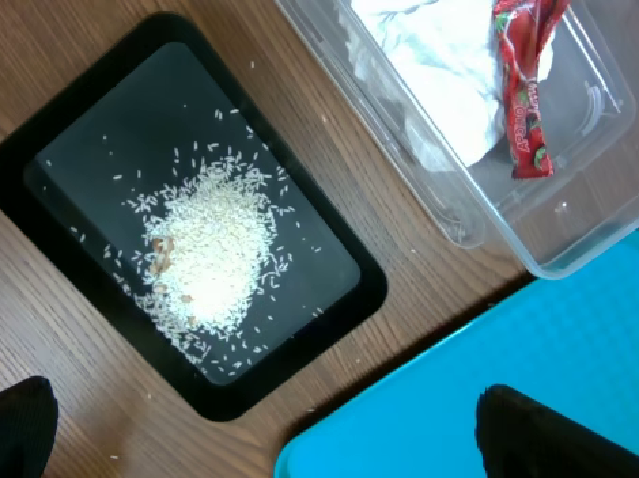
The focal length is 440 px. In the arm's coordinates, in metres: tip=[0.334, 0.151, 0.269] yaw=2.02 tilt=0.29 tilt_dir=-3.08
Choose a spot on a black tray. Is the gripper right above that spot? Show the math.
Black tray: at (133, 114)
Spot straight below the gripper: (233, 223)
Gap right in the image ≈ -0.076 m
Gap up in the image ≈ 0.087 m
Image right, in the arm's axes = (cos(yaw), sin(yaw)) = (cos(2.02), sin(2.02)) = (-0.434, 0.901)
Image up, in the arm's axes = (-sin(yaw), cos(yaw)) = (-0.901, -0.434)
Move = gap right * image right + gap up * image up = -0.076 * (-0.434, 0.901) + 0.087 * (-0.901, -0.434) = (-0.045, -0.106) m
New position = tip + move = (0.334, 0.151) + (-0.045, -0.106) = (0.289, 0.045) m
Distance to move = sqrt((-0.045)^2 + (-0.106)^2) = 0.115 m
Lined up (within 0.02 m)? 0.115 >= 0.02, so no
